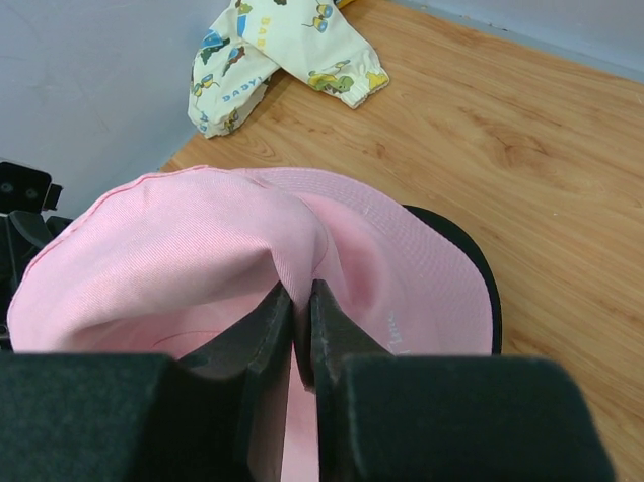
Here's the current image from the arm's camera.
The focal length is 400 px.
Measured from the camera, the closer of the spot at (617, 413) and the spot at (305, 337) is the spot at (305, 337).
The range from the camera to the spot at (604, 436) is 0.342 meters.
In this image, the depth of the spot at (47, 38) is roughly 0.497 meters.
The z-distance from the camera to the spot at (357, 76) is 0.569 meters.
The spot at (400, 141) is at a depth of 0.532 meters.
